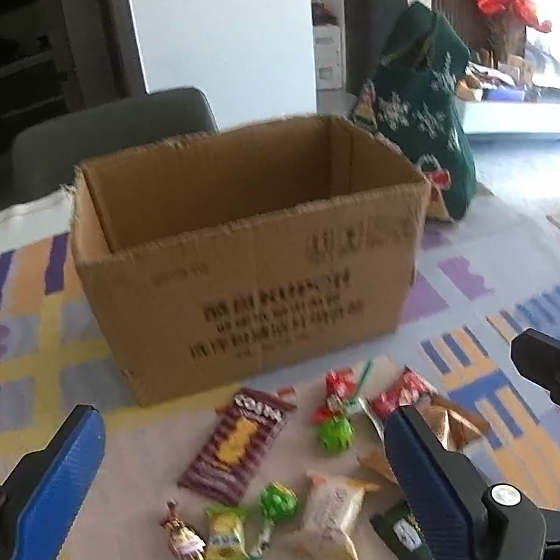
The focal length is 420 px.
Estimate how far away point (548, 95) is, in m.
2.065
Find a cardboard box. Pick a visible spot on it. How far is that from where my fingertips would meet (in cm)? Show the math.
Where the fingertips would meet: at (243, 408), depth ≈ 13.1 cm
Cardboard box: at (232, 255), depth ≈ 24.1 cm
Ahead = object depth - fingertip depth = 24.1 - 13.1 = 11.0 cm
Right of the fingertips ≈ -0.7 cm
Down from the fingertips ≈ -6.0 cm
Straight-line distance = sqrt(ahead^2 + right^2 + down^2) = sqrt(11.0^2 + (-0.7)^2 + (-6.0)^2) = 12.5 cm
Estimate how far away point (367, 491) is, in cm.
25.2
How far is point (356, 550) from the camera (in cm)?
22.4
